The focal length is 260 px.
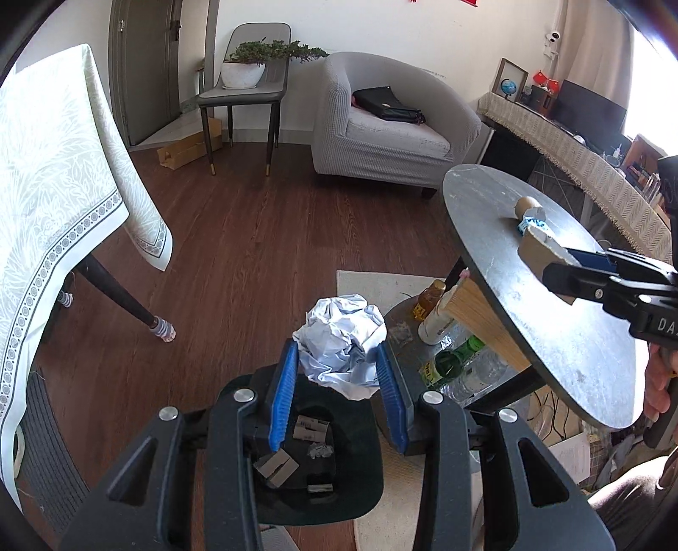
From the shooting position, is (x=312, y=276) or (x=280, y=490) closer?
(x=280, y=490)

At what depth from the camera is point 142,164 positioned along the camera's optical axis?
1.22 meters

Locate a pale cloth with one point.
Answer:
(55, 182)

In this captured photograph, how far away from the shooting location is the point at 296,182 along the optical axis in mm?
1200

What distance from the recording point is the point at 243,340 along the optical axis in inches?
26.06

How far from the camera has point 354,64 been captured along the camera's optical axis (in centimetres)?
100.3

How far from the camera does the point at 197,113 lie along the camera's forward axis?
76.84 inches

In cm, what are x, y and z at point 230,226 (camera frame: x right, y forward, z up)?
(-41.1, 93.4, 20.9)

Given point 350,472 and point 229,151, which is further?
point 229,151

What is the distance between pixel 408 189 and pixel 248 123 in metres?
1.08

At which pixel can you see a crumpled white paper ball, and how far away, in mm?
[341,339], 114 mm

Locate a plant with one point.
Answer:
[260, 51]

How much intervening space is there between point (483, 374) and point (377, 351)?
0.38 meters

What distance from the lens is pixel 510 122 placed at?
105.3cm

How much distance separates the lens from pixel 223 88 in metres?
0.95

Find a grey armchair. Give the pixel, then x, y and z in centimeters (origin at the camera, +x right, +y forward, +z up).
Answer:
[394, 127], at (24.4, 94.2, 64.4)

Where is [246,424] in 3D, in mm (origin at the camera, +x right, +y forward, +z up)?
(-27, 66, -43)

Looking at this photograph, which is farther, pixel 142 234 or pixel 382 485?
pixel 142 234

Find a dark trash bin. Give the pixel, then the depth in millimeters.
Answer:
(339,466), 470 millimeters

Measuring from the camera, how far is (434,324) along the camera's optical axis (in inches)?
21.12

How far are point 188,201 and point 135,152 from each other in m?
1.08

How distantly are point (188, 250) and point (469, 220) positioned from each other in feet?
2.93
